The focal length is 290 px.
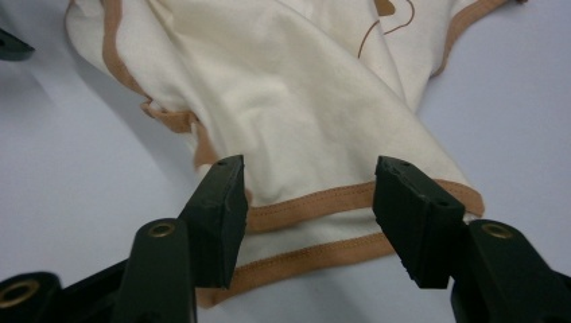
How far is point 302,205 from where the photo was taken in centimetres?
14.4

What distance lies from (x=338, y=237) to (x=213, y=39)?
13.4 cm

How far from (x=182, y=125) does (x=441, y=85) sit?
16.0cm

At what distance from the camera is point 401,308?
0.14m

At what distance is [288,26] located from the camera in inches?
6.39

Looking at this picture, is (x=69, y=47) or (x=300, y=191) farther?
(x=69, y=47)

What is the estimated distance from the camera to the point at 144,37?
0.15m

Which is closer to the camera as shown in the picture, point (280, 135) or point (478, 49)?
point (280, 135)

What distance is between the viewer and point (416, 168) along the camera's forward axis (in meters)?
0.09

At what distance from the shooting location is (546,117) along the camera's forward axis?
0.600ft

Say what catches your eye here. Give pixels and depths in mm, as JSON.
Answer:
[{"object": "bodysuit", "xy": [296, 115], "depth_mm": 163}]

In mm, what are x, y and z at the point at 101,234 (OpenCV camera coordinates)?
(-87, 35, 137)

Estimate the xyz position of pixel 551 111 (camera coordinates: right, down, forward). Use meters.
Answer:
(0.170, -0.032, 0.185)

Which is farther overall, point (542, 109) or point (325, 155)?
point (542, 109)

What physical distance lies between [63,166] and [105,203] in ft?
0.10

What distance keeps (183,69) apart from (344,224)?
11.4cm

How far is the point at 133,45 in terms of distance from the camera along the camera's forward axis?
0.494ft

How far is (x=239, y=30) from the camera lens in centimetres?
16.7
